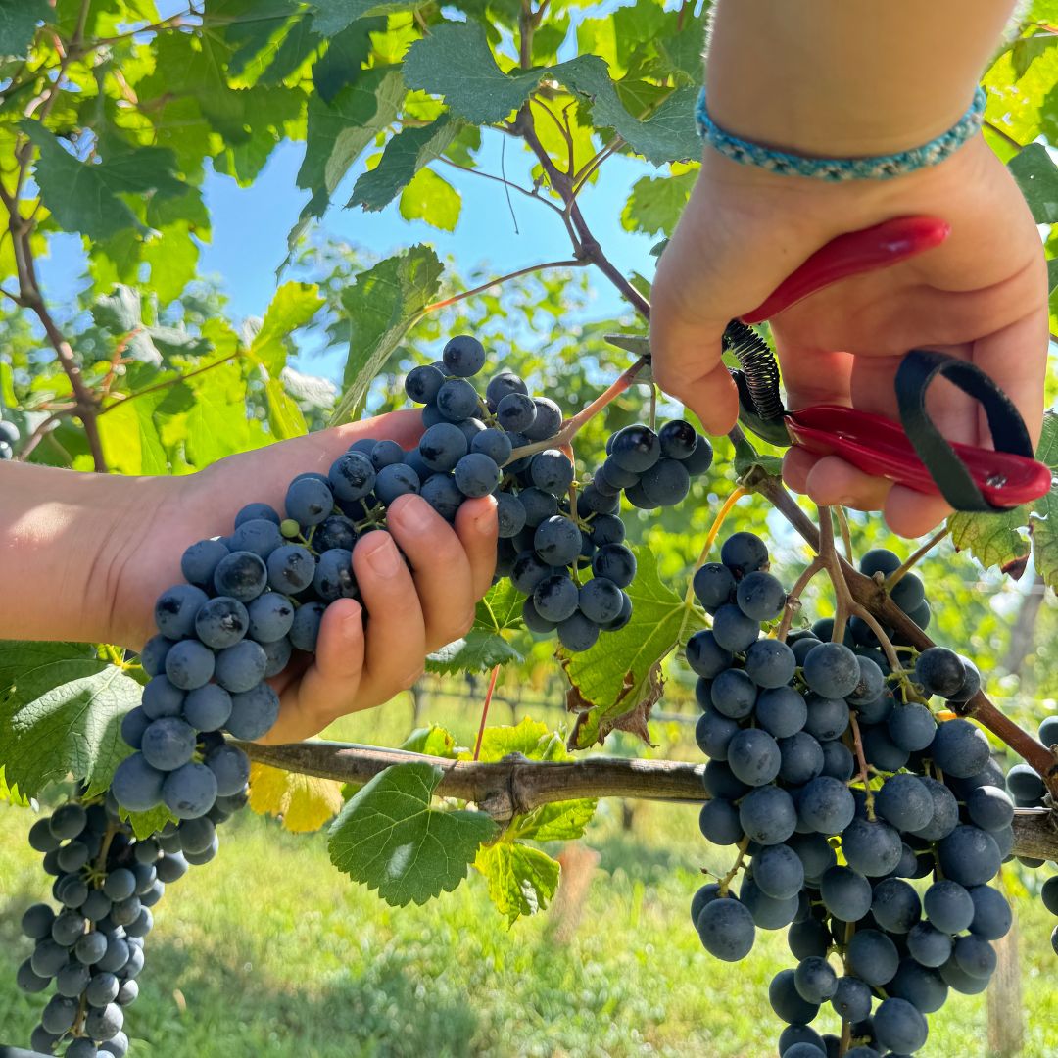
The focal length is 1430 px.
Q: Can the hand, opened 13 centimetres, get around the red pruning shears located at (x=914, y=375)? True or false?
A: true
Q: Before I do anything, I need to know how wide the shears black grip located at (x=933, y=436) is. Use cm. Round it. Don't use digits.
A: two centimetres
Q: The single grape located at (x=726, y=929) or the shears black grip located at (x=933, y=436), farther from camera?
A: the single grape
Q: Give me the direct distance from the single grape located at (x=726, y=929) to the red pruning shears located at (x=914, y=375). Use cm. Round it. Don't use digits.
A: thirteen centimetres
